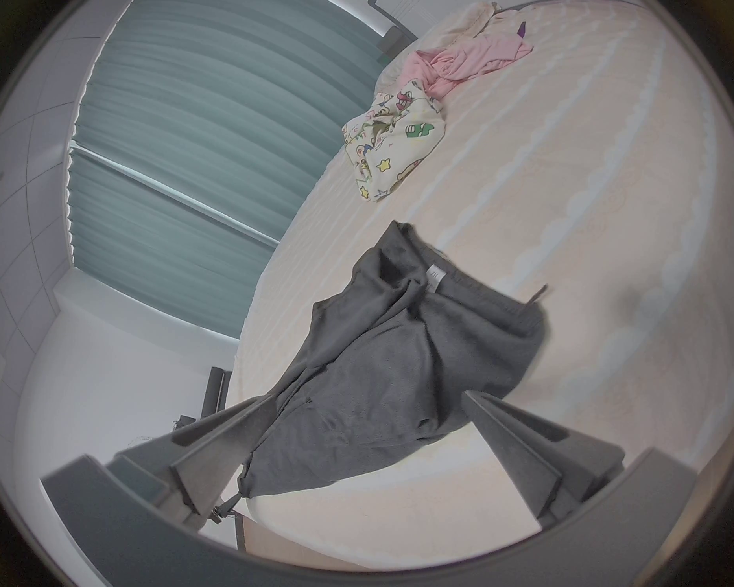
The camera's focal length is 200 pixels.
> What's the z-distance of the spot at pixel x=178, y=337 from the camera (millimeters)? Roughly is fine. Format: JSON
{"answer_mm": 1805}
> What's the z-distance of the spot at pixel x=497, y=380 from the camera (millimeters)? Roughly is fine. Format: JSON
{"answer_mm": 100}
> Which one is more distant from the lens: the spot at pixel x=205, y=220 or the spot at pixel x=487, y=350? Format: JSON
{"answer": "spot at pixel x=205, y=220"}
> Find the real distance, not the image one, between the spot at pixel x=205, y=220 and the spot at pixel x=487, y=350. Give it in millimeters. Roughly is fine. Format: JSON
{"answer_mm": 2054}
> How much larger is the depth of the spot at pixel x=354, y=456 than that of the spot at pixel x=421, y=474 (millimeters)? Roughly is fine. Format: JSON
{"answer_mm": 38}
> I want to know how far the spot at pixel x=297, y=479 is from the camera. Give it in millimeters. Roughly is fine. Format: JSON
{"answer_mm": 193}
> The spot at pixel x=297, y=479 to the spot at pixel x=178, y=337, how far (millimeters)? Roughly is fine. Format: JSON
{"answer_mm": 2666}
